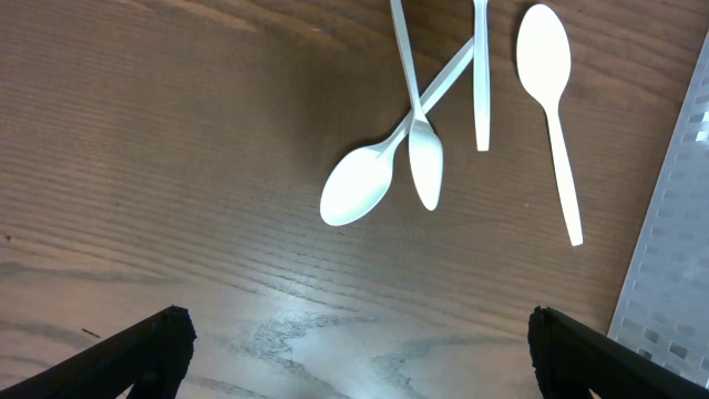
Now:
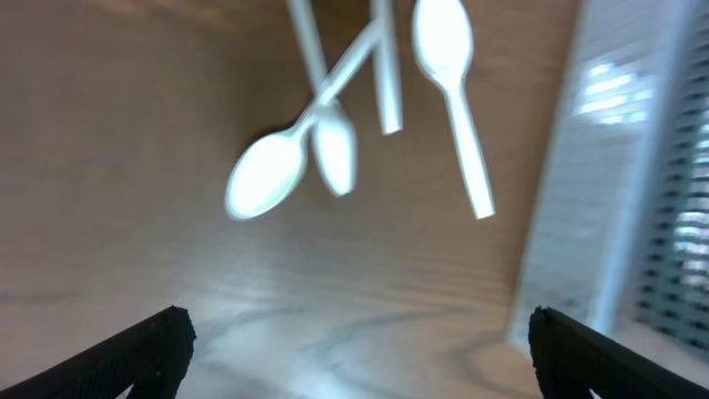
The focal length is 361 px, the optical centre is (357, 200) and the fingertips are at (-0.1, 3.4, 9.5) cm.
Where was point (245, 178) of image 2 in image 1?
[335, 189]
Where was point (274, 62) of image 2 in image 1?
[370, 78]
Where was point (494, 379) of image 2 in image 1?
out of view
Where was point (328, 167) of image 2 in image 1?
[418, 182]
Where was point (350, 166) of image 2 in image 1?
[439, 182]
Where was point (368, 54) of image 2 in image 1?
[463, 73]
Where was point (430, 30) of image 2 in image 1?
[531, 49]
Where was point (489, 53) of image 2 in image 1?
[595, 73]
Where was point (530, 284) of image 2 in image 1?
[626, 323]
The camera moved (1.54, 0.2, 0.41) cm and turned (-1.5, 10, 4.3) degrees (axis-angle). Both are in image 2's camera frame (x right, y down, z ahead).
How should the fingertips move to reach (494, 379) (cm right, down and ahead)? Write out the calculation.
In image 1: out of view, so can't triangulate
Estimated depth ≈ 29.3 cm
Right of the camera ≈ 11.3 cm
Down from the camera ≈ 14.7 cm
Offset = (right, down, depth) - fingertips = (11.3, 14.7, 29.3) - (-0.1, 3.4, 9.5) = (11.4, 11.3, 19.8) cm
Would closing now pinch that exact spot? no
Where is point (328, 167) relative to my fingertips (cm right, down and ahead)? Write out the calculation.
In image 1: (418, 182)
Lens distortion: small
Without the rotation = (418, 182) rotated by (1.5, -10, -4.3) degrees = (353, 171)
Parallax in x = 353 - 328 = 25 px
Pixels from centre = 353 - 357 = -4 px
Depth = (focal length × move right - pixels from centre × move ahead) / parallax = (361 × 1.54 - (-4) × 0.41) / 25 = (555.94 - (-1.64)) / 25 = 557.58 / 25 = 22.3 cm
Right of the camera = (x - centre x) × depth / focal length = (328 - 357) × 22.3 / 361 = -1.8 cm
Down from the camera = (y - centre y) × depth / focal length = (167 - 200) × 22.3 / 361 = -2.0 cm
Offset = (right, down, depth) - fingertips = (-1.8, -2.0, 22.3) - (-0.1, 3.4, 9.5) = (-1.7, -5.4, 12.8) cm
Would closing now pinch that exact spot? no
